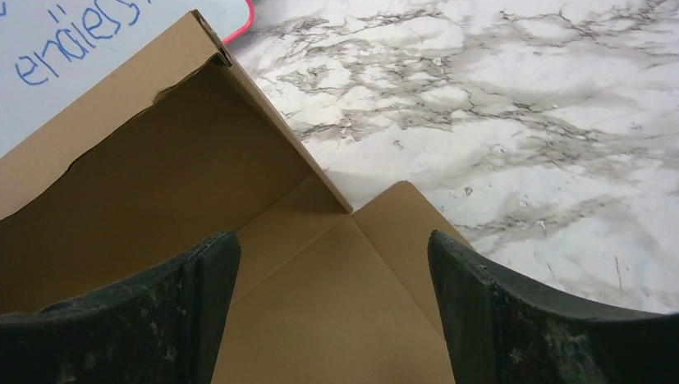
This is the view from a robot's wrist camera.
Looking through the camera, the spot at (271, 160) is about 296 millimeters away.
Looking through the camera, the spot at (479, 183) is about 285 millimeters away.
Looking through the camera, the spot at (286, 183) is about 334 millimeters away.
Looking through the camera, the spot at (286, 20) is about 489 millimeters away.
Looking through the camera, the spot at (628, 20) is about 304 millimeters away.
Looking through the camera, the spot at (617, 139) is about 262 millimeters away.
